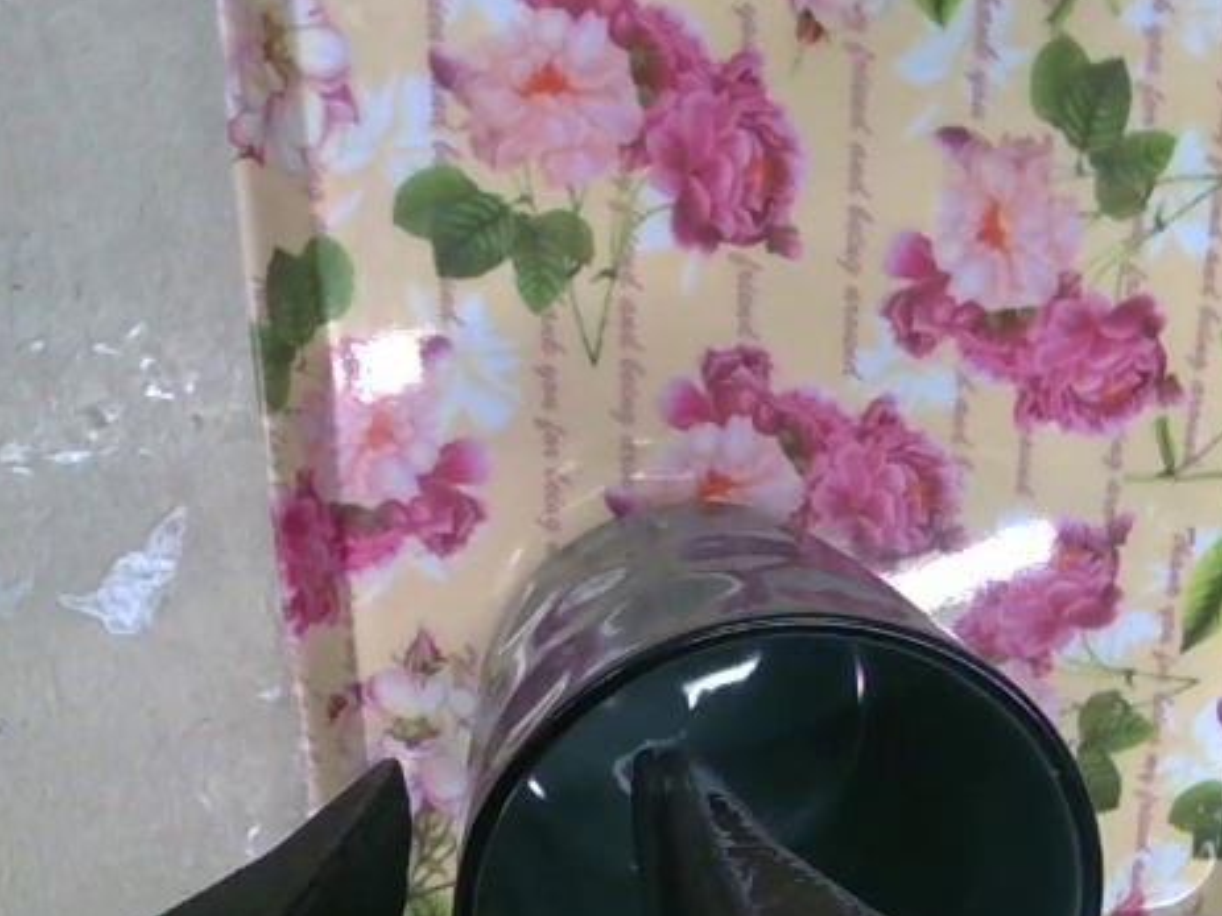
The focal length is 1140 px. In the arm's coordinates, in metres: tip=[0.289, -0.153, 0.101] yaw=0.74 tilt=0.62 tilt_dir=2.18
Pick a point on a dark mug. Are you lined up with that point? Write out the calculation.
Dark mug: pixel (758, 677)
Spot straight below the gripper: (521, 630)
Gap right in the picture: about 0.044 m
Gap up in the picture: about -0.008 m
Picture right, in the arm's axes = (cos(yaw), sin(yaw)) = (cos(0.74), sin(0.74)) = (0.738, 0.674)
Picture up, in the arm's axes = (-sin(yaw), cos(yaw)) = (-0.674, 0.738)
Move = gap right * picture right + gap up * picture up = 0.044 * (0.738, 0.674) + (-0.008) * (-0.674, 0.738) = (0.038, 0.024) m
Target = tip + move = (0.289, -0.153) + (0.038, 0.024) = (0.327, -0.129) m
Distance to move = sqrt(0.038^2 + 0.024^2) = 0.045 m
Lined up (within 0.02 m)? 0.045 >= 0.02, so no
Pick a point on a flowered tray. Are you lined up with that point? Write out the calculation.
Flowered tray: pixel (859, 233)
Spot straight below the gripper: (521, 630)
Gap right in the picture: about 0.065 m
Gap up in the picture: about 0.076 m
Picture right, in the arm's axes = (cos(yaw), sin(yaw)) = (cos(0.74), sin(0.74)) = (0.738, 0.674)
Picture up, in the arm's axes = (-sin(yaw), cos(yaw)) = (-0.674, 0.738)
Move = gap right * picture right + gap up * picture up = 0.065 * (0.738, 0.674) + 0.076 * (-0.674, 0.738) = (-0.003, 0.100) m
Target = tip + move = (0.289, -0.153) + (-0.003, 0.100) = (0.286, -0.053) m
Distance to move = sqrt((-0.003)^2 + 0.100^2) = 0.100 m
Lined up (within 0.02 m)? 0.100 >= 0.02, so no
